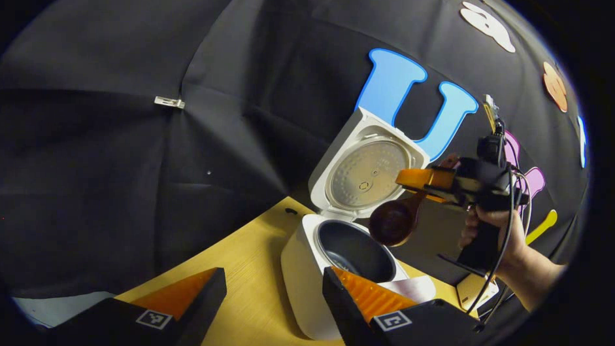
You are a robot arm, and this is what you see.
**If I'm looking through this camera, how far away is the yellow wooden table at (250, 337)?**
22.3cm or so.

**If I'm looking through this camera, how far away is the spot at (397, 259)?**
71.5cm or so.

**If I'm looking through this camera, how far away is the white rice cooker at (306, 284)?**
29.9cm or so.

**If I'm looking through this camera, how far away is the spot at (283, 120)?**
62.8cm or so.

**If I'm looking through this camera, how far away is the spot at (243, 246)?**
43.3cm or so.

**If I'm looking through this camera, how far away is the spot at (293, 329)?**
27.2cm or so.

